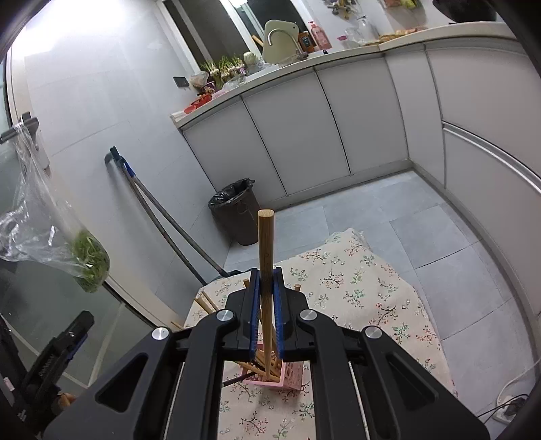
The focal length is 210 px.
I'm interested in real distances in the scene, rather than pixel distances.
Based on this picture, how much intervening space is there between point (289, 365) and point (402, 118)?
1.250 meters

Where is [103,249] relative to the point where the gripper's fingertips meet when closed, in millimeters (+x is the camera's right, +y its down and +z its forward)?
(-310, 13, 174)

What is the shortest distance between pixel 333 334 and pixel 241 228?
107.9cm

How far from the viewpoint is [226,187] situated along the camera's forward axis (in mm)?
1262

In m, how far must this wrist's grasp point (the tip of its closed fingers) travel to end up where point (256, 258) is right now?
0.959

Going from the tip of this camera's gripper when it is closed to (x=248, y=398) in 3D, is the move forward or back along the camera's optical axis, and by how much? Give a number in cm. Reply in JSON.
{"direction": "forward", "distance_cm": 17.2}

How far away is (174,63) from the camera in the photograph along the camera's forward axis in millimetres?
1120

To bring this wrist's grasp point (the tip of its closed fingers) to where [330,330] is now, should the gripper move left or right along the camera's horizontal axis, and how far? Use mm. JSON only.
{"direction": "right", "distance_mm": 21}

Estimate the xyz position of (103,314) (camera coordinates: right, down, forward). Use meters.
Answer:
(-0.394, 0.220, 0.349)

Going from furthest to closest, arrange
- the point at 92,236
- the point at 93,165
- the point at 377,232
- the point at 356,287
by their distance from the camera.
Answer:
1. the point at 377,232
2. the point at 93,165
3. the point at 356,287
4. the point at 92,236

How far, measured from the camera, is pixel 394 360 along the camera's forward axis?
5.0 cm

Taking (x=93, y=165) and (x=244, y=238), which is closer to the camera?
(x=93, y=165)

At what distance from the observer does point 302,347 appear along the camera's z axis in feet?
0.205

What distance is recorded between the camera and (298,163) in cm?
113.6

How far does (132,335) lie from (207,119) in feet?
3.478

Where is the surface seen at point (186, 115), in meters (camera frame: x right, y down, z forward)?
(-0.479, -0.641, 1.048)

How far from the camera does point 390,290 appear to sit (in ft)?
1.222

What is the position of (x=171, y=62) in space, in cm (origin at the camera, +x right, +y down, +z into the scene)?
(-70.8, -119.3, 107.8)

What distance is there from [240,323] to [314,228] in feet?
3.370

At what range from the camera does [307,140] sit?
1.050 m

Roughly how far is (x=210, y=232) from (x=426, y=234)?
1.074 metres

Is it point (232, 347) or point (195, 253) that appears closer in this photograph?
point (232, 347)

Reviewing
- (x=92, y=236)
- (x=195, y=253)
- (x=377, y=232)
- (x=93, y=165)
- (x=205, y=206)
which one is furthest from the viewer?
(x=205, y=206)

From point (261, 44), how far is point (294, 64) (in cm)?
77.8

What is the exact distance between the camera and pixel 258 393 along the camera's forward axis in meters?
0.306

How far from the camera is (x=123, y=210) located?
0.606 meters
